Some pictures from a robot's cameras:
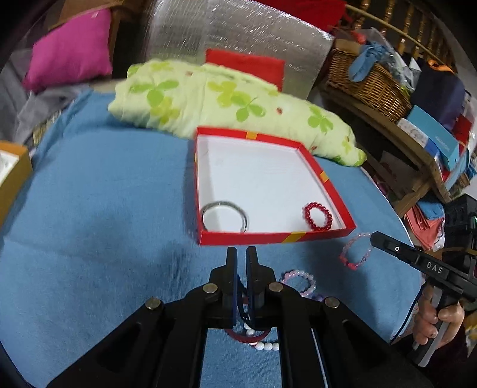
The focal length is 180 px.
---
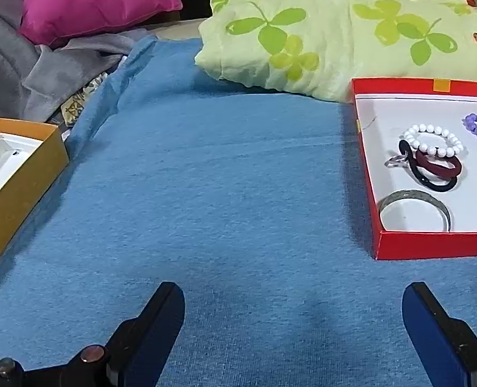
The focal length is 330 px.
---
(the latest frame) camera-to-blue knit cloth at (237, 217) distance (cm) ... 28
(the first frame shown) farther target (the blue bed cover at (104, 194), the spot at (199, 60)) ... spot at (199, 60)
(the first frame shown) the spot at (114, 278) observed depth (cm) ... 15
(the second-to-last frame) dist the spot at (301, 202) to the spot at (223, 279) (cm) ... 26
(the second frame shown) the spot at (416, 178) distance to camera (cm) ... 27
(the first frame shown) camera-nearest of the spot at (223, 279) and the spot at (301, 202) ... spot at (223, 279)
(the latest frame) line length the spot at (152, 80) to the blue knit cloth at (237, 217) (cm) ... 36
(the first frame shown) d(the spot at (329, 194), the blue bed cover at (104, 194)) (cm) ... 41
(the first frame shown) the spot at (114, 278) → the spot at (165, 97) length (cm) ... 35
